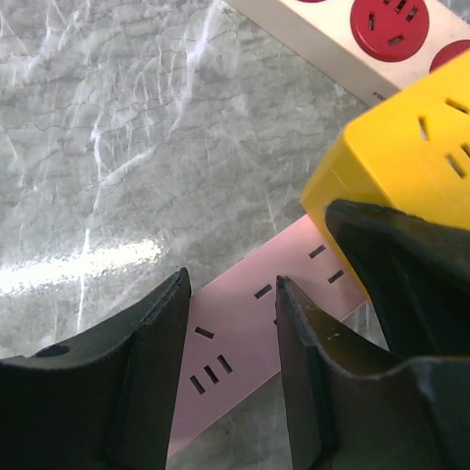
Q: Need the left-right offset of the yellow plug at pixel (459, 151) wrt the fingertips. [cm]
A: Right 6.6 cm.
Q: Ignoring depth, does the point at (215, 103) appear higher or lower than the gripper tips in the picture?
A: Higher.
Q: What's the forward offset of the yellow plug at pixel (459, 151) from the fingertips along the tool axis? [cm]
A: Approximately 0.8 cm.
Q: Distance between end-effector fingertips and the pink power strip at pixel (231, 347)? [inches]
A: Approximately 1.0 in.
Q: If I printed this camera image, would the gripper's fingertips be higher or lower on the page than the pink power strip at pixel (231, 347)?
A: Higher.
